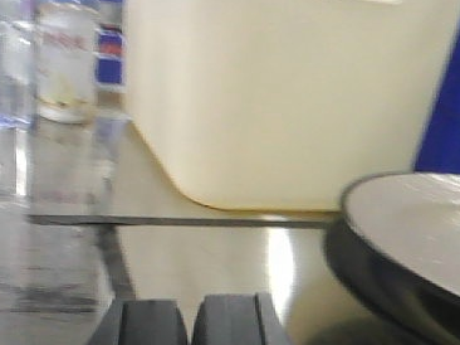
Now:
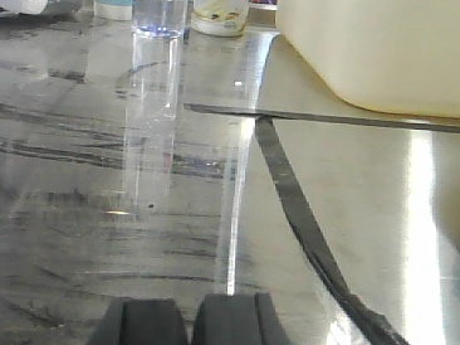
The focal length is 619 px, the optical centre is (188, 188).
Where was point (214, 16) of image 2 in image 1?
[61, 105]
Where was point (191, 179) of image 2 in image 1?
[29, 317]
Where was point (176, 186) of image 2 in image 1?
[12, 329]
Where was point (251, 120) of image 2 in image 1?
[97, 230]
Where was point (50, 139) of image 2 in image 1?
out of view
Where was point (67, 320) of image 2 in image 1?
out of view
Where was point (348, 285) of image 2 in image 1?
out of view
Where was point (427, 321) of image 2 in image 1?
out of view
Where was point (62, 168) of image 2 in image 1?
out of view
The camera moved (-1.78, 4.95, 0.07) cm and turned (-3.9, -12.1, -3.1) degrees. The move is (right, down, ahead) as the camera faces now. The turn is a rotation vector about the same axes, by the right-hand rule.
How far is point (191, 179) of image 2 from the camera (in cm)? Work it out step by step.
Match in image 1: (29, 317)
Lens distortion: small
Without the rotation = (29, 317) rotated by (3.9, 12.1, 3.1) degrees = (159, 265)
Parallax in y = 265 - 179 = 86 px
Pixels from centre = 265 - 188 = 77 px
Depth = (focal length * move down - pixels from centre * move ahead) / parallax = (619 * 4.95 - 77 * 0.07) / 86 = (3064.05 - 5.39) / 86 = 3058.66 / 86 = 35.6 cm
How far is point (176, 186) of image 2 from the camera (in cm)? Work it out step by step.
Match in image 1: (12, 329)
Lens distortion: small
Without the rotation = (12, 329) rotated by (3.9, 12.1, 3.1) degrees = (143, 275)
Parallax in y = 275 - 186 = 89 px
Pixels from centre = 275 - 188 = 87 px
Depth = (focal length * move down - pixels from centre * move ahead) / parallax = (619 * 4.95 - 87 * 0.07) / 89 = (3064.05 - 6.09) / 89 = 3057.96 / 89 = 34.4 cm
